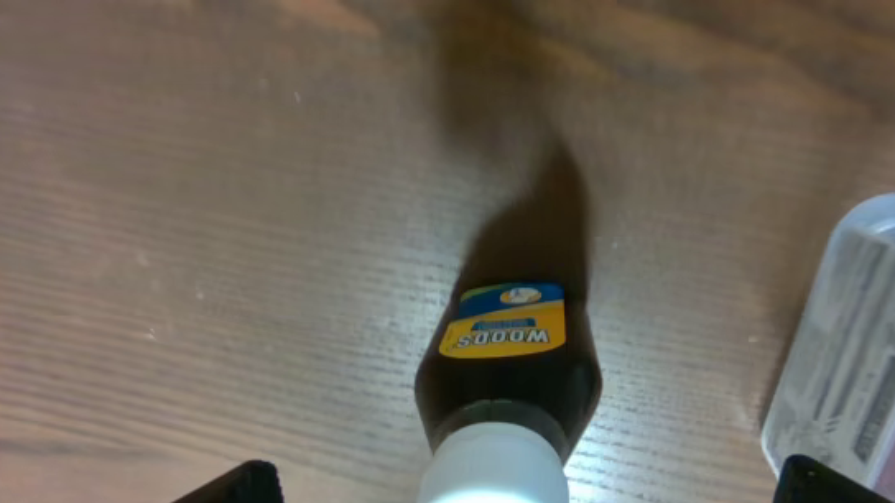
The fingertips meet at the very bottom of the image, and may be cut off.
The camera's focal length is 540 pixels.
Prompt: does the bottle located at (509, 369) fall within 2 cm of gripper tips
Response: No.

